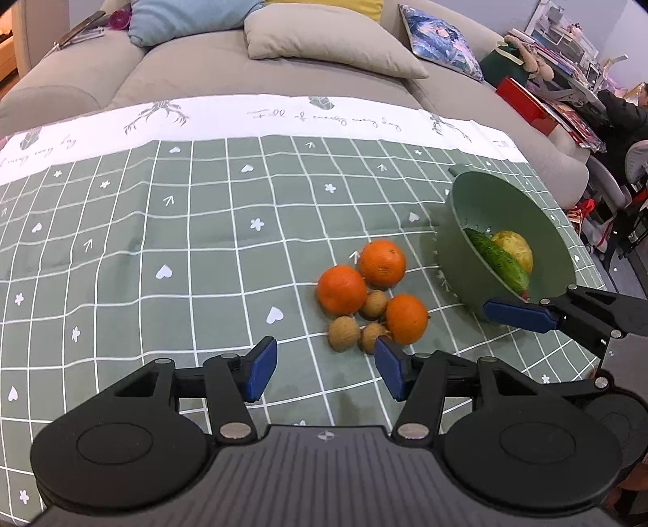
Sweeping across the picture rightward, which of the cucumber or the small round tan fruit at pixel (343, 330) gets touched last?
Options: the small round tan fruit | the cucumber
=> the cucumber
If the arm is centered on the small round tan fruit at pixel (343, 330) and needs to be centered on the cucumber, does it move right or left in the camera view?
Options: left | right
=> right
